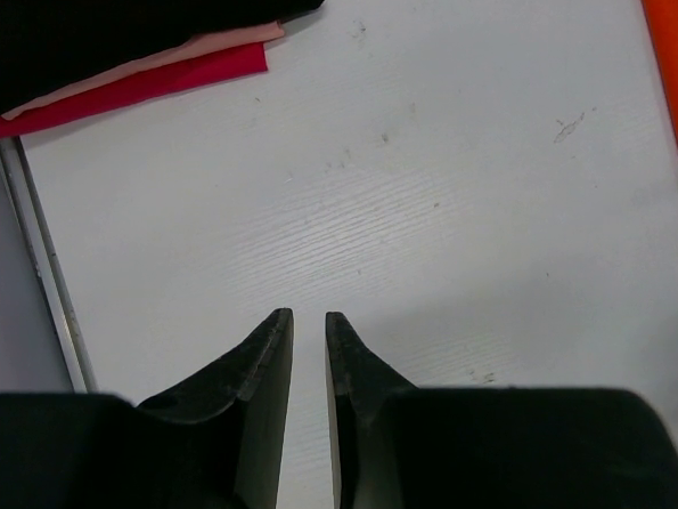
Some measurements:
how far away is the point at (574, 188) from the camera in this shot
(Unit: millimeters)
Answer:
323 millimeters
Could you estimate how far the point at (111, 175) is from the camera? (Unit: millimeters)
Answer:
348 millimeters
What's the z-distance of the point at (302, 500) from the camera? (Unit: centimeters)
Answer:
32.3 centimeters
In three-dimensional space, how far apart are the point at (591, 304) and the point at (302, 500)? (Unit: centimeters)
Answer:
25.4 centimeters
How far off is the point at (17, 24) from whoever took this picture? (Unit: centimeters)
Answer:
27.7 centimeters
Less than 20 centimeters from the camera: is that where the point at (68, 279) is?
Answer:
No
